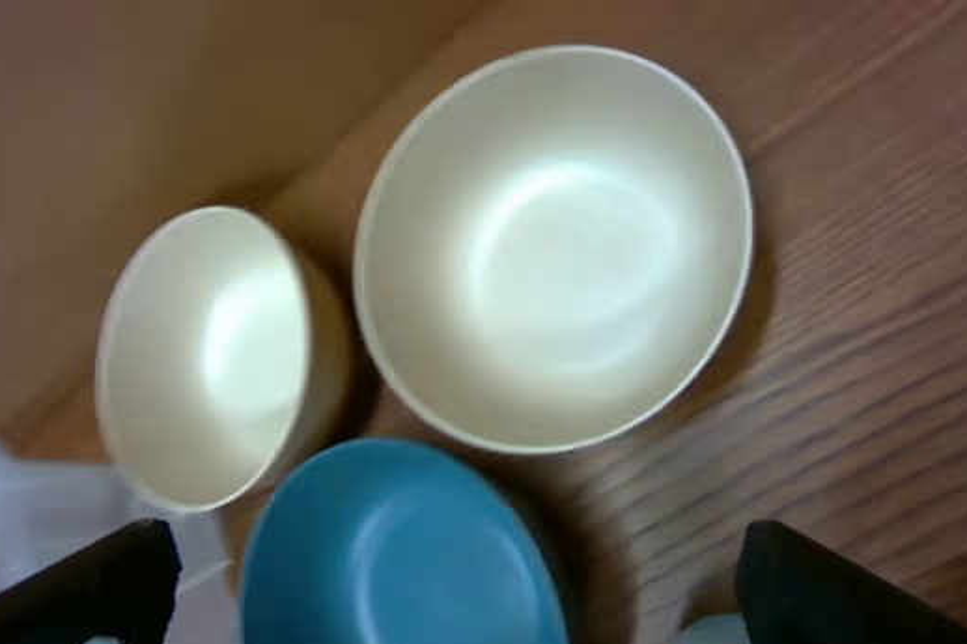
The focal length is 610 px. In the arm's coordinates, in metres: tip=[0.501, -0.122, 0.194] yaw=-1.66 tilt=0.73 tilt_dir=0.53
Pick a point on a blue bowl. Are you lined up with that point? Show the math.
Blue bowl: pixel (398, 559)
Where the gripper would land if it went straight down: (653, 470)
Offset right in the image ≈ -0.134 m
Offset up in the image ≈ -0.052 m
Image right, in the arm's axes = (cos(yaw), sin(yaw)) = (cos(-1.66), sin(-1.66)) = (-0.089, -0.996)
Image up, in the arm's axes = (-sin(yaw), cos(yaw)) = (0.996, -0.089)
Move = offset right × image right + offset up × image up = -0.134 × (-0.089, -0.996) + (-0.052) × (0.996, -0.089) = (-0.040, 0.138) m
Target = tip + move = (0.501, -0.122) + (-0.040, 0.138) = (0.461, 0.016) m
Distance to move = √((-0.040)² + 0.138²) = 0.144 m
Lined up (within 0.02 m)? 0.144 ≥ 0.02, so no
